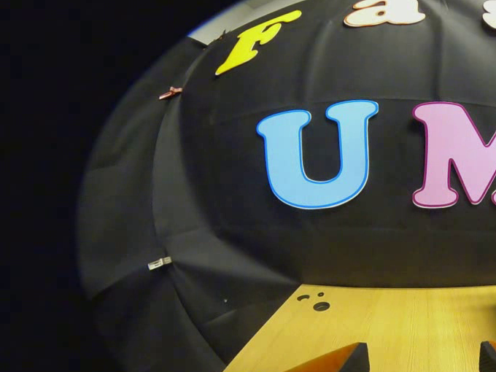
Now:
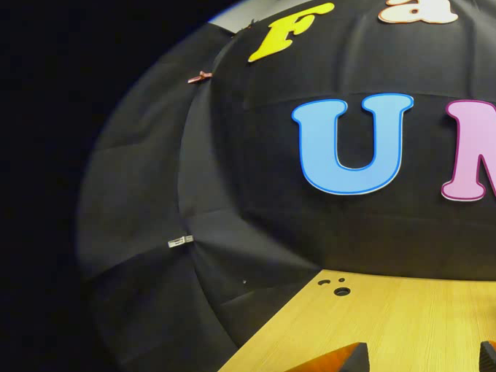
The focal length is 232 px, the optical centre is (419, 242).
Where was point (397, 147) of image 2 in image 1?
[363, 156]
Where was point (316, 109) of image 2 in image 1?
[281, 121]
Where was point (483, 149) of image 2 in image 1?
[454, 153]
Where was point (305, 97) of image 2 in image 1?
[269, 109]
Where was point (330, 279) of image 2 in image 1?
[309, 294]
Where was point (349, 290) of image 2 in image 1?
[328, 304]
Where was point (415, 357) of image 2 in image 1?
[398, 370]
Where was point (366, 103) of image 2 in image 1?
[330, 112]
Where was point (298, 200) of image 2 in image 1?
[269, 216]
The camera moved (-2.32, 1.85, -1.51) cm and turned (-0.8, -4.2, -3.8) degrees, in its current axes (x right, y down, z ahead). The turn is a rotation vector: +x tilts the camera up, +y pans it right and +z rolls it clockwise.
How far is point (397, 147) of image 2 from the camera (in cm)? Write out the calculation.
Same point in image 1: (363, 156)
Lens distortion: too large to triangulate
Estimated depth ≈ 50.7 cm
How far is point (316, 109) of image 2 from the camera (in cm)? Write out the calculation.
Same point in image 1: (281, 121)
Lens distortion: too large to triangulate
Estimated depth ≈ 45.2 cm
